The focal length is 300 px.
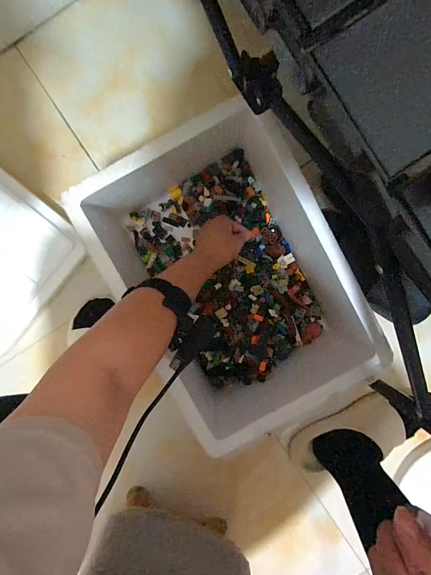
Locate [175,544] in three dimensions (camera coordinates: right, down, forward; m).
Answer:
(-0.067, 0.429, 0.512)

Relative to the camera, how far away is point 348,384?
1.354 ft

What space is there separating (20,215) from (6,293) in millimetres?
152

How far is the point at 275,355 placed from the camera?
1.789 ft

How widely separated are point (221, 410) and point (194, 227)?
33.7 centimetres

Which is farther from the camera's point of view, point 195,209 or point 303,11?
point 195,209

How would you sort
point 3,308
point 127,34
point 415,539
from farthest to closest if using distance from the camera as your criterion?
point 3,308 > point 127,34 > point 415,539

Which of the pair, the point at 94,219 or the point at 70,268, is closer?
the point at 94,219

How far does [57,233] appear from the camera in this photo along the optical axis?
0.574 meters

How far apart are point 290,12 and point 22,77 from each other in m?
0.624

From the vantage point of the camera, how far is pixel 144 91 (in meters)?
0.550

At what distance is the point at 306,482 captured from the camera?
0.659m

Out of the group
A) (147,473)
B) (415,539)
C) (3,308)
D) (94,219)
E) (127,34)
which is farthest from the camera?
(147,473)

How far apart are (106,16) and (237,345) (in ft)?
2.051

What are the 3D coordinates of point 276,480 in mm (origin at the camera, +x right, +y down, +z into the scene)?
(136, 428, 676)

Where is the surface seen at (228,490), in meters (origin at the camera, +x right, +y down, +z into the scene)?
(0.030, 0.451, 0.679)

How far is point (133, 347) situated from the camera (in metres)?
0.281

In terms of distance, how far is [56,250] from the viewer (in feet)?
1.901

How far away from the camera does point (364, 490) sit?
1.703 ft

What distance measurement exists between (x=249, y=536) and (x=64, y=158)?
84.6 centimetres

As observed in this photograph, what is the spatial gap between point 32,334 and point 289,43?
0.642 m

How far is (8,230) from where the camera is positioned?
0.560 m

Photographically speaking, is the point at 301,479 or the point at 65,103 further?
the point at 301,479
